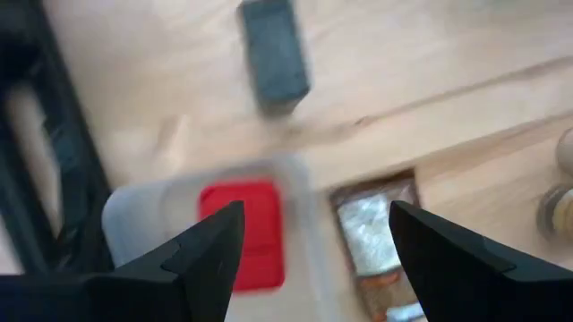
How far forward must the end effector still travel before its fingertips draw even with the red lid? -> 3.9 cm from the fingertips.
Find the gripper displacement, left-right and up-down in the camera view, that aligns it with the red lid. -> Adjust 2.6 cm left and 5.7 cm down.
